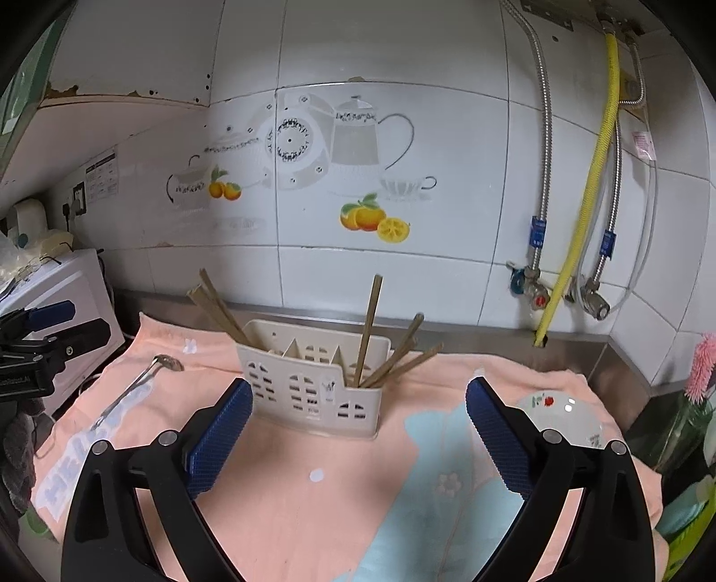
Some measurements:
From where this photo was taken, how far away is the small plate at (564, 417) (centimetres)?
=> 34.5 centimetres
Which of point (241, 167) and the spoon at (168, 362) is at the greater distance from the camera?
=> The spoon at (168, 362)
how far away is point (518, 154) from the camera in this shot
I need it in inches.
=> 11.7 inches
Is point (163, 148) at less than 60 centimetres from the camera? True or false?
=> True
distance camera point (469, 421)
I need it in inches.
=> 15.3 inches
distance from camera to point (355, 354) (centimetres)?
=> 36.3 centimetres
